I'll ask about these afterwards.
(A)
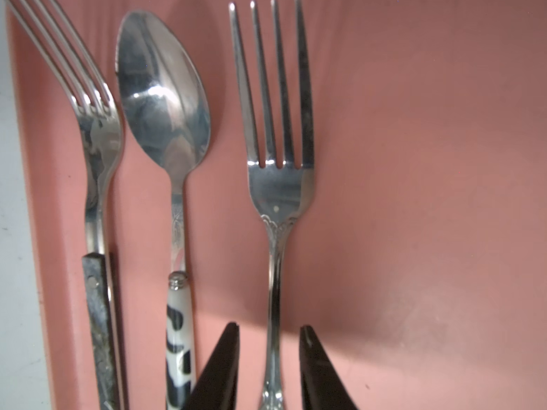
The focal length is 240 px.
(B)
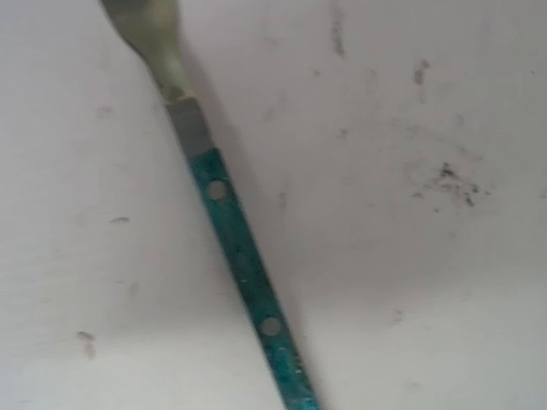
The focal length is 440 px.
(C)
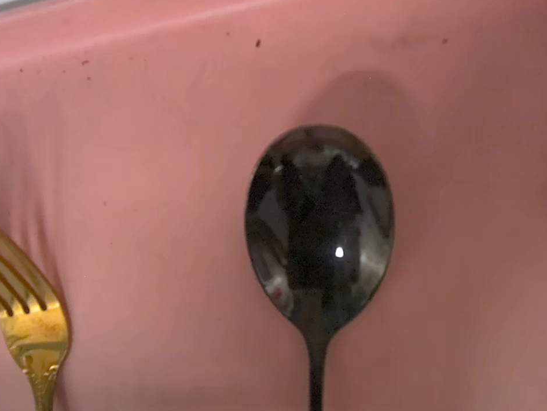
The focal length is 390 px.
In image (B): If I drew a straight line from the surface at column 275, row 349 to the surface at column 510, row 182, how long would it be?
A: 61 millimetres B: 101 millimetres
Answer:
B
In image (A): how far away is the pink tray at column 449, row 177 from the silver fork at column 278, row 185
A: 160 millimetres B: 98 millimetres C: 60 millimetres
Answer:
C
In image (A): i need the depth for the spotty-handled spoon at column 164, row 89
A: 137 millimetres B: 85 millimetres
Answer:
B
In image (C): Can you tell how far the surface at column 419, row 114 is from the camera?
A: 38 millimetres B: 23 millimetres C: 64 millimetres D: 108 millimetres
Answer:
D
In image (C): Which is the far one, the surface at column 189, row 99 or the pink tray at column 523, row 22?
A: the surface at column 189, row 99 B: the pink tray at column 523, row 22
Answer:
A
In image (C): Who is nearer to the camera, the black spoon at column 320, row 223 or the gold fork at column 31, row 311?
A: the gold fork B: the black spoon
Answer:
B
